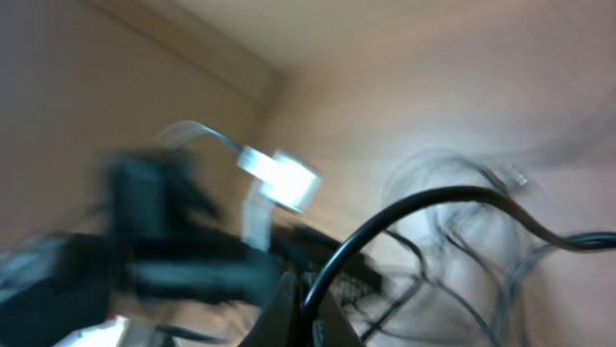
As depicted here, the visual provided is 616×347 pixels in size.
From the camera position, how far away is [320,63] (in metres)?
0.779

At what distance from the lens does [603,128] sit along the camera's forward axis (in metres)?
0.271

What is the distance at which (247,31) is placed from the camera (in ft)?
2.553

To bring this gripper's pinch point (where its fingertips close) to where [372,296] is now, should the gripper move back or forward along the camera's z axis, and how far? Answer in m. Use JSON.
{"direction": "forward", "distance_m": 0.142}

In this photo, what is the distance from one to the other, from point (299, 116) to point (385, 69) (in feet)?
0.880

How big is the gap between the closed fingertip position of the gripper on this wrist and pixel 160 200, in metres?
0.165

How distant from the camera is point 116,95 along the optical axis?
73.9cm

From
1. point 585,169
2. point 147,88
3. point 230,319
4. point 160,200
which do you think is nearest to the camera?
point 160,200

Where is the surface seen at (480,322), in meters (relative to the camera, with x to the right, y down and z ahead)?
(0.162, 0.139, 0.286)

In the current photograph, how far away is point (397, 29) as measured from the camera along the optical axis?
551 mm

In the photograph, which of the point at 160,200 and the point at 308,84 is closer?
the point at 160,200

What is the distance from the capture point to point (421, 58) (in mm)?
499

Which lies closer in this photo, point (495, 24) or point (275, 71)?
point (495, 24)

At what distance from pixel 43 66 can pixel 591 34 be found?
0.928 meters

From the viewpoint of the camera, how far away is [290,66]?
86.4cm

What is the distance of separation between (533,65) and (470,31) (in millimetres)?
125

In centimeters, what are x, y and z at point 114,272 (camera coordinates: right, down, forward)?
(-13.3, 7.0, 21.6)

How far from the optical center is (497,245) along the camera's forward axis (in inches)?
11.84

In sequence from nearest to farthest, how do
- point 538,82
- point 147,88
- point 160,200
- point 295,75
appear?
1. point 160,200
2. point 538,82
3. point 147,88
4. point 295,75

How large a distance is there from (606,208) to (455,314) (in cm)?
15.6

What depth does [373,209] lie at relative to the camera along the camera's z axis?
0.450m

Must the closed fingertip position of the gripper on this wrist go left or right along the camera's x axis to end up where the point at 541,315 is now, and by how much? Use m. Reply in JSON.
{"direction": "right", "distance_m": 0.194}

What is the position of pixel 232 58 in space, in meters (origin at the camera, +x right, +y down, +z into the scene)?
(-0.199, -0.312, 0.854)

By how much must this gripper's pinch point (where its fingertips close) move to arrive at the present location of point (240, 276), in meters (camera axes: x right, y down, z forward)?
(-0.048, 0.043, 0.138)

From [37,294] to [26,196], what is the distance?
65.9cm

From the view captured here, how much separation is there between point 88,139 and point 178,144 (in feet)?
0.650

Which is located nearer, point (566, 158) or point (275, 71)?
point (566, 158)
